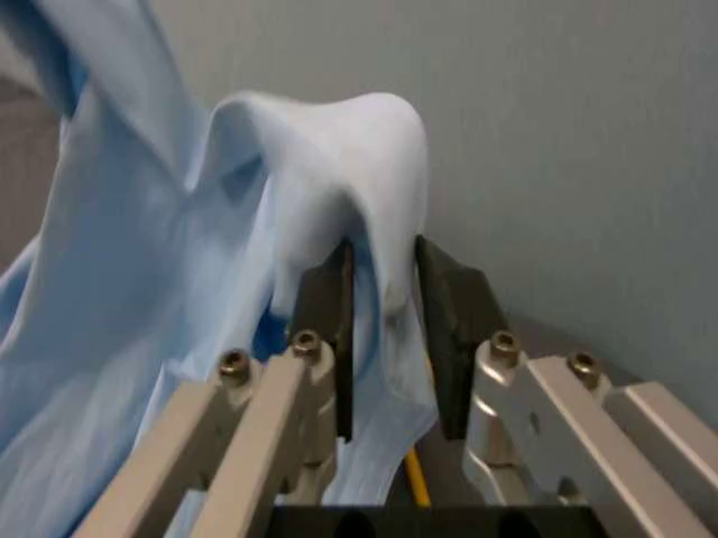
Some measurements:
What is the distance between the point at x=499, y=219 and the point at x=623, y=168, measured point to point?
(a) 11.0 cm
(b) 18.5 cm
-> a
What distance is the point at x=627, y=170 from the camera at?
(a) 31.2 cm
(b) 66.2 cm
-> a
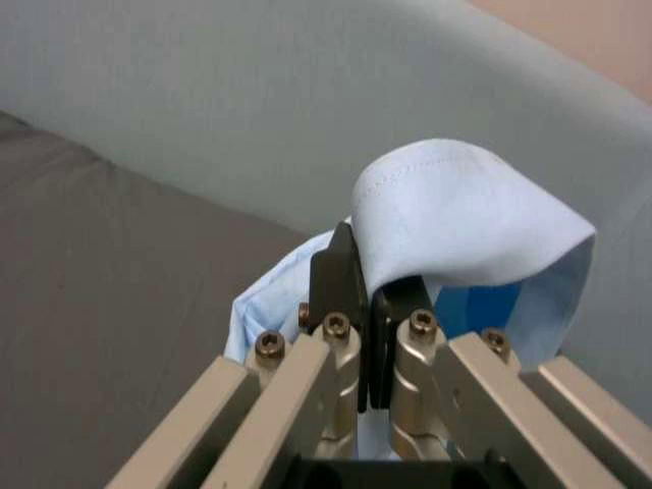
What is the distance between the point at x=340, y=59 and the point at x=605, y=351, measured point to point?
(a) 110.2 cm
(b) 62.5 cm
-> b
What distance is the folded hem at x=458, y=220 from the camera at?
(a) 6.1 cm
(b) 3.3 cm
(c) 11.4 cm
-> c
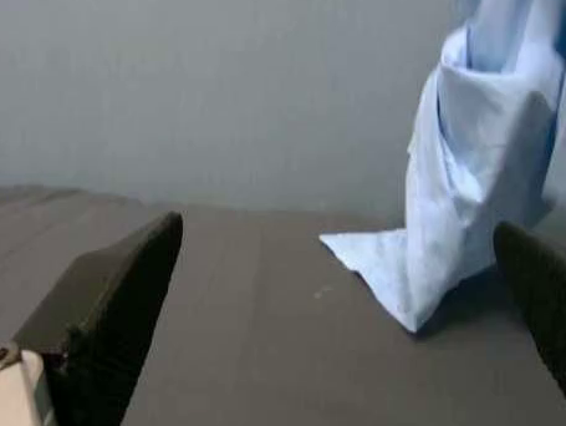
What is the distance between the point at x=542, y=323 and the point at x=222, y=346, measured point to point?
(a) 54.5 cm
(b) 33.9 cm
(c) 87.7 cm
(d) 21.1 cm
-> b
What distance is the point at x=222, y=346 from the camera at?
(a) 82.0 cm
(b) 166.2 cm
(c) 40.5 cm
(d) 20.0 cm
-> c
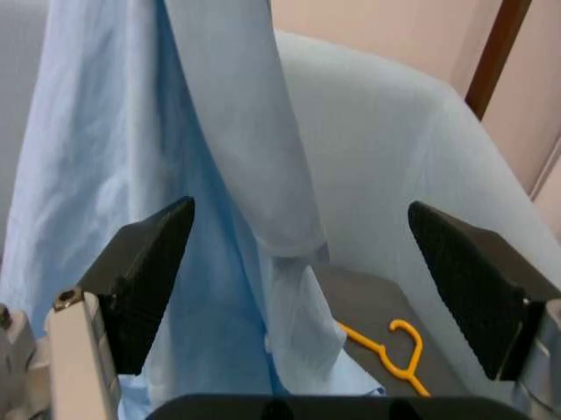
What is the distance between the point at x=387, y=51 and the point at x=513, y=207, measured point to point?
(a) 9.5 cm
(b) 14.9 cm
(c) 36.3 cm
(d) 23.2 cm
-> c
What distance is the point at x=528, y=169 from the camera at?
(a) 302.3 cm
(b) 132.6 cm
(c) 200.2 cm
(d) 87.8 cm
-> d
